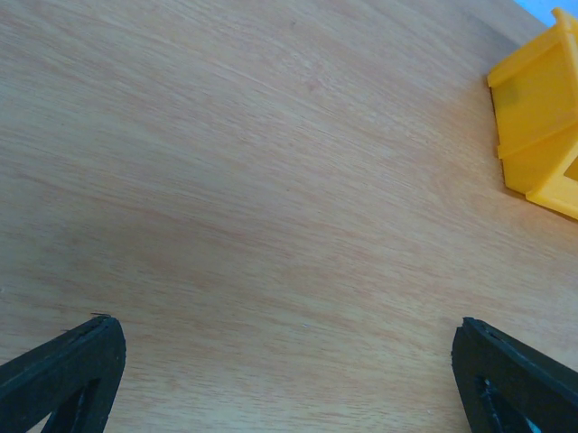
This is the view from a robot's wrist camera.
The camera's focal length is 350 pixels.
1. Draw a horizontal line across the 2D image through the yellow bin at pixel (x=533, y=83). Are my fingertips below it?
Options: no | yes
yes
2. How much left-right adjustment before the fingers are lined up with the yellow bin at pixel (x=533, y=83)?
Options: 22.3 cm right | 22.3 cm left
22.3 cm right
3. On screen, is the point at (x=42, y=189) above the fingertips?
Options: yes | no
yes
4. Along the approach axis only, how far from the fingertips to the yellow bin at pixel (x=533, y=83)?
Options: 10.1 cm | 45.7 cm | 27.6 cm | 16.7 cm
27.6 cm
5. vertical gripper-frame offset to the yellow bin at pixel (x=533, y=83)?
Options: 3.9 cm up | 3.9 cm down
3.9 cm up
